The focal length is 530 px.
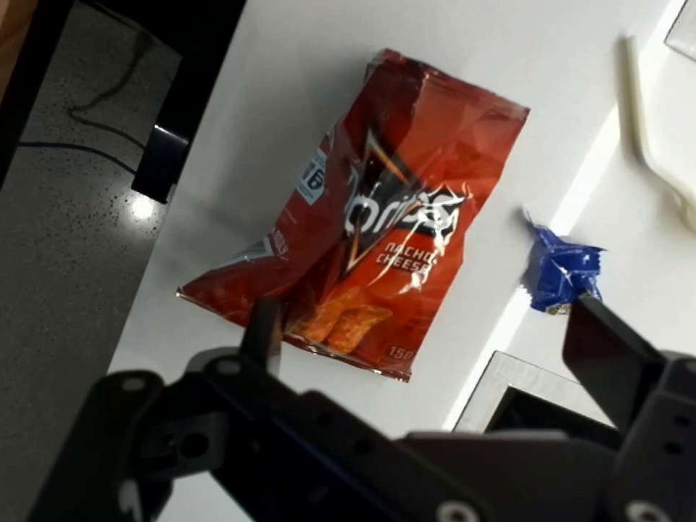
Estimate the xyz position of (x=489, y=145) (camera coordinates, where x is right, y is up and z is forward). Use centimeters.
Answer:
(5.7, 4.7, 22.1)

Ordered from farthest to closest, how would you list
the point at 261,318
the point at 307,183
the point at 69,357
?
the point at 69,357, the point at 307,183, the point at 261,318

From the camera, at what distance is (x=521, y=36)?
276 millimetres

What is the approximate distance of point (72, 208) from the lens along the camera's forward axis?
1147 mm

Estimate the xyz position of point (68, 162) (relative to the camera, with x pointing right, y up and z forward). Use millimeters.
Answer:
(-607, 215, 1126)

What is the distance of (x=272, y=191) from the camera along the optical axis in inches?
11.23

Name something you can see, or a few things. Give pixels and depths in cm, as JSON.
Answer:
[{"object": "blue wrapper", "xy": [568, 272], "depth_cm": 30.0}]

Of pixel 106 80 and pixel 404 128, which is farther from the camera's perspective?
pixel 106 80

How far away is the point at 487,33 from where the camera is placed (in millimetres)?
275

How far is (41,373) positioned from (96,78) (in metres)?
0.691

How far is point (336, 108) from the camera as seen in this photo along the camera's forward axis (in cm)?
27.9

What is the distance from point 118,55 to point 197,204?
0.994 m

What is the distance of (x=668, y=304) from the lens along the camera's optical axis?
0.317 meters

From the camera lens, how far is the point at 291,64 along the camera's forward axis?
0.891 feet

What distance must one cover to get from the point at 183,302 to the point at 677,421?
25.1 centimetres

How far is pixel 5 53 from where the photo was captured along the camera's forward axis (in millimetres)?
315

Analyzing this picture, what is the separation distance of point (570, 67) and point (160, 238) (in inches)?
9.25

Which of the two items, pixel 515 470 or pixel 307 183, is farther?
pixel 307 183
